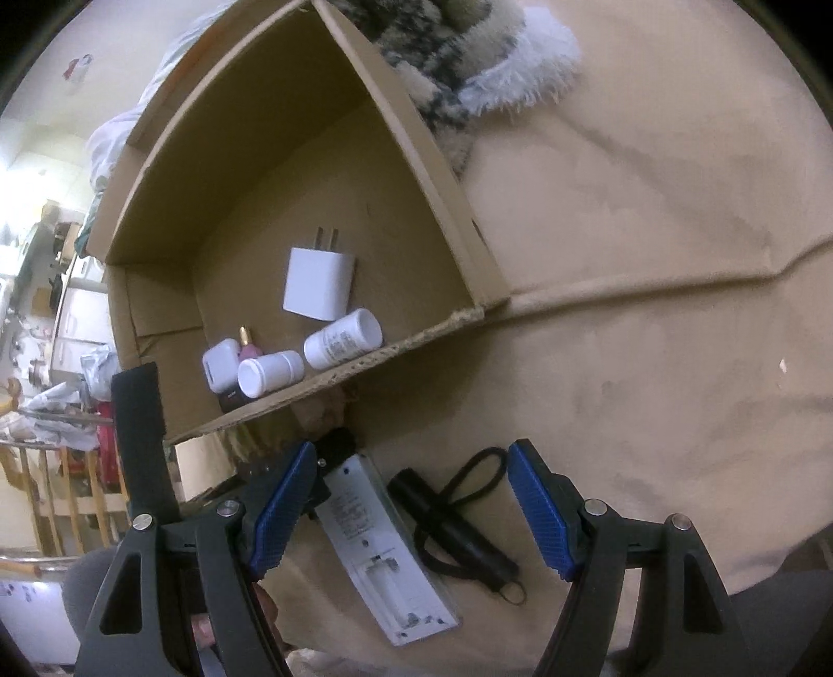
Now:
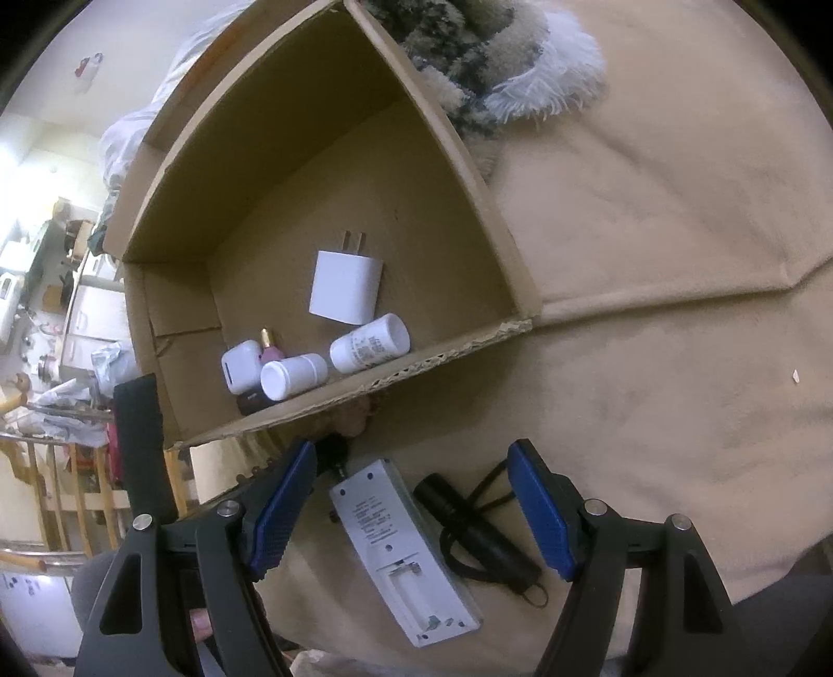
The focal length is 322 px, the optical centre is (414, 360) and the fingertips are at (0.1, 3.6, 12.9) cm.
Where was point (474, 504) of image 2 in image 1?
[447, 499]
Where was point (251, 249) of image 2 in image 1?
[230, 248]
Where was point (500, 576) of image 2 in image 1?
[476, 572]
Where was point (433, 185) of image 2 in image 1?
[404, 180]
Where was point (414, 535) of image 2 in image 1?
[390, 530]
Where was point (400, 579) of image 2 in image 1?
[377, 575]
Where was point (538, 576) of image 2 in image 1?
[515, 573]
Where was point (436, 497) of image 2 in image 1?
[410, 492]
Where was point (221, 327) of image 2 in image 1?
[202, 326]
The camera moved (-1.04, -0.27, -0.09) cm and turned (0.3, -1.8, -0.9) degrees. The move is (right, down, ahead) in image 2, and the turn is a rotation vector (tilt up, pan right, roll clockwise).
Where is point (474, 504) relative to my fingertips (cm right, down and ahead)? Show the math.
Same point in image 1: (447, 499)
Lens distortion: too large to triangulate
Estimated depth ≈ 16.4 cm
Right of the camera ≈ 3.3 cm
Down from the camera ≈ 8.0 cm
Offset = (right, down, depth) - fingertips = (3.3, 8.0, 16.4) - (0.1, 3.6, 12.9) = (3.2, 4.4, 3.5) cm
Between the fingers? no
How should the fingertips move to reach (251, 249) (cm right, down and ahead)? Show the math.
Same point in image 1: (230, 248)
Lens distortion: too large to triangulate
Estimated depth ≈ 25.3 cm
Right of the camera ≈ -14.8 cm
Down from the camera ≈ -10.1 cm
Offset = (right, down, depth) - fingertips = (-14.8, -10.1, 25.3) - (0.1, 3.6, 12.9) = (-14.9, -13.7, 12.4) cm
Between the fingers? no
